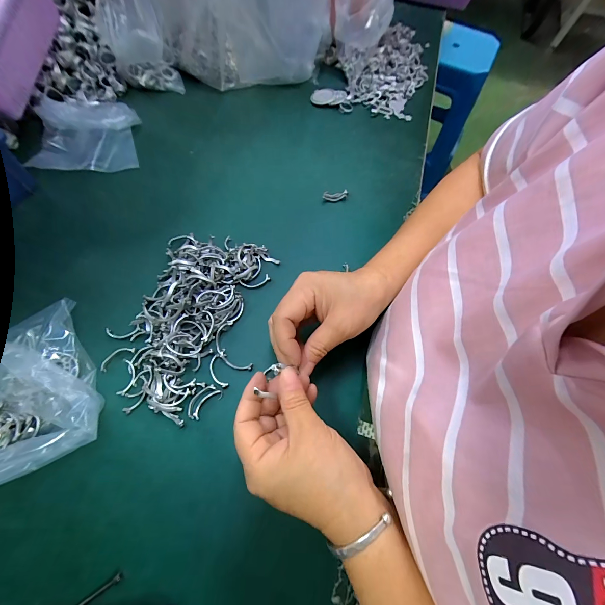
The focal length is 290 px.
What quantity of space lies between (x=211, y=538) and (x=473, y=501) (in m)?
0.206

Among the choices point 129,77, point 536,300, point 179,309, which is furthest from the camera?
point 129,77

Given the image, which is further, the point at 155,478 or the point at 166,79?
the point at 166,79

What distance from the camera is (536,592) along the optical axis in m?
0.101

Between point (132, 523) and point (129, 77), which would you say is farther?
point (129, 77)

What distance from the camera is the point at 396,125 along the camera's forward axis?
45.9 cm

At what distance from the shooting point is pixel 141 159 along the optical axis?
1.367ft

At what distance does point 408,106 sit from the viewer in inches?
18.48

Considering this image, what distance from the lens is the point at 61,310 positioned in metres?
0.287

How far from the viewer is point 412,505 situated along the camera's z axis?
0.539 ft

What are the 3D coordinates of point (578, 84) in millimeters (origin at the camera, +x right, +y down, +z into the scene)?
(146, -115, 164)

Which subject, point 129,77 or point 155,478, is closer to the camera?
point 155,478

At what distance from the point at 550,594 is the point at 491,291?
5.51 inches

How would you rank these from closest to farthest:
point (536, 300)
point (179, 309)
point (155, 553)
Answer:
point (536, 300) < point (155, 553) < point (179, 309)

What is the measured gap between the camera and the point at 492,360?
17.5 centimetres

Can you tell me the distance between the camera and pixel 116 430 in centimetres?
25.6

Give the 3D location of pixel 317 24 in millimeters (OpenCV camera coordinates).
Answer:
(19, -382, 417)

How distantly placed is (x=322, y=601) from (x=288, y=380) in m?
0.174

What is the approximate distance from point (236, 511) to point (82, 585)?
0.122 meters

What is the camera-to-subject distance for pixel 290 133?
43.2 centimetres

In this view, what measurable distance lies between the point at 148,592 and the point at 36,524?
0.355 ft

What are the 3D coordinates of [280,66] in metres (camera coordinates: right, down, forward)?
(-0.036, -0.365, 0.465)

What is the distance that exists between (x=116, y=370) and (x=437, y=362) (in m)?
0.294
